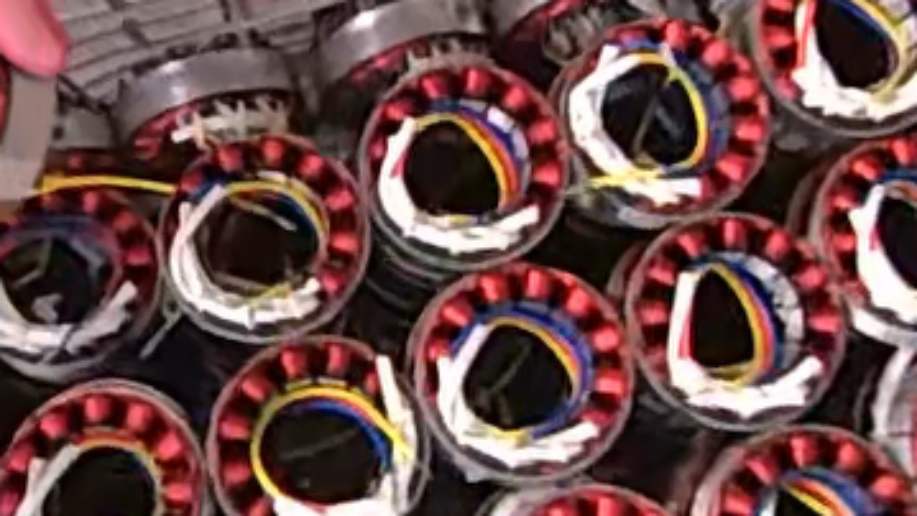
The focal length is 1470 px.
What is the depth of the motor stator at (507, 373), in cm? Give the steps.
Endpoints: (410, 372), (634, 372)
True size ≈ 9.3 cm
Apparent size = 634 - 410 = 224 px
Depth = focal length × true size / apparent size = 1470 × 9.3 / 224 = 61.0 cm
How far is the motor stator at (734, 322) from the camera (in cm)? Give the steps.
Endpoints: (623, 319), (847, 319)
True size ≈ 9.3 cm
Apparent size = 847 - 623 = 224 px
Depth = focal length × true size / apparent size = 1470 × 9.3 / 224 = 61.0 cm
